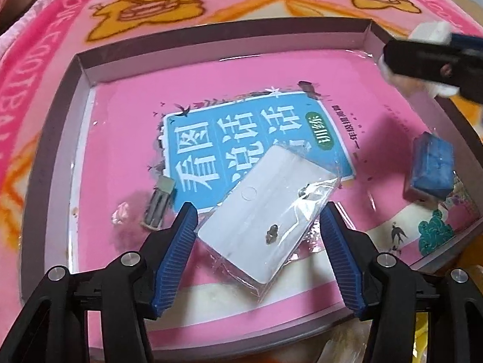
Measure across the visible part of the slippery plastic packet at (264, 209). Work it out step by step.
Real size ≈ 3.8 cm
Endpoints: (233, 187), (302, 235)
Size in pixels = √((302 - 233)² + (235 - 187)²) = 84 px
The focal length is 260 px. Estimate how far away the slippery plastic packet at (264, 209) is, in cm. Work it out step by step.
Distance from the camera = focal length × real size / size in pixels = 260 × 3.8 / 84 = 11.8 cm
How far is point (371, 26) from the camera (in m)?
0.25
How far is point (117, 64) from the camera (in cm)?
20.9
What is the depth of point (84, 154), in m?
0.17
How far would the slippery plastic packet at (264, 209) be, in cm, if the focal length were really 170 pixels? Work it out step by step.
Distance from the camera = focal length × real size / size in pixels = 170 × 3.8 / 84 = 7.7 cm
